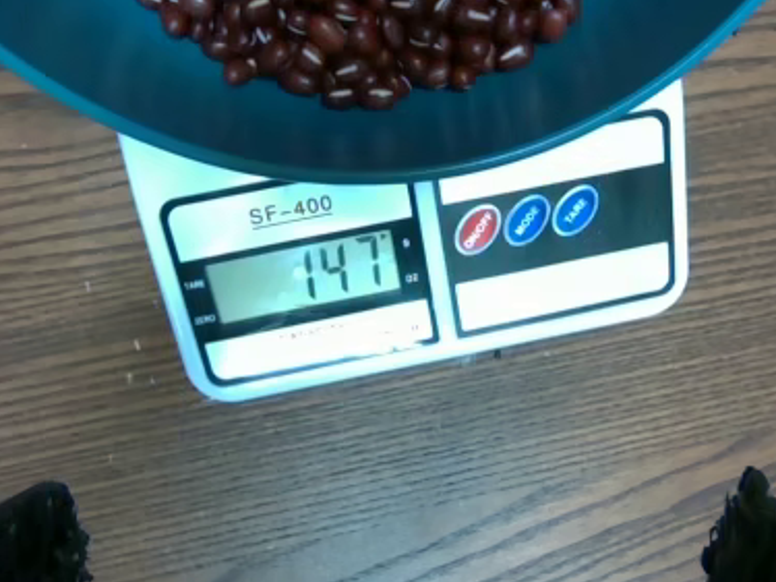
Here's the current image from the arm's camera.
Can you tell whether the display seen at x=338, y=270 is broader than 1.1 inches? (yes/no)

No

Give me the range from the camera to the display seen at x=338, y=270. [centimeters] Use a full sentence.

Looking through the camera, the display seen at x=338, y=270 is about 19.0 centimeters away.

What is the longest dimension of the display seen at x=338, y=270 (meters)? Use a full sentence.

The actual length of the display seen at x=338, y=270 is close to 0.052 meters.

